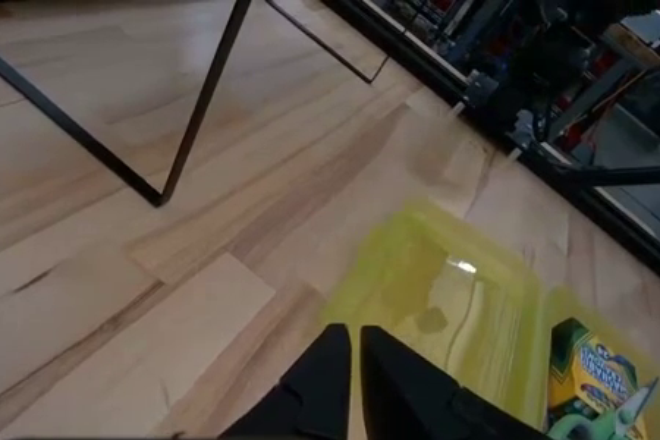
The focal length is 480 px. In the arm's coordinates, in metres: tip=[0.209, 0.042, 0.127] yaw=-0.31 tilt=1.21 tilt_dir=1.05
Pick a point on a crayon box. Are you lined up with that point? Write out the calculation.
Crayon box: pixel (588, 376)
Where the gripper would land if lowered straight down: below the picture
Gap right in the picture ≈ 0.275 m
Gap up in the picture ≈ 0.137 m
Picture right, in the arm's axes = (cos(yaw), sin(yaw)) = (cos(-0.31), sin(-0.31)) = (0.952, -0.305)
Picture up, in the arm's axes = (-sin(yaw), cos(yaw)) = (0.305, 0.952)
Move = gap right × picture right + gap up × picture up = 0.275 × (0.952, -0.305) + 0.137 × (0.305, 0.952) = (0.304, 0.047) m
Target = tip + move = (0.209, 0.042) + (0.304, 0.047) = (0.513, 0.089) m
Distance to move = √(0.304² + 0.047²) = 0.308 m
Lined up (within 0.02 m)? 0.308 ≥ 0.02, so no
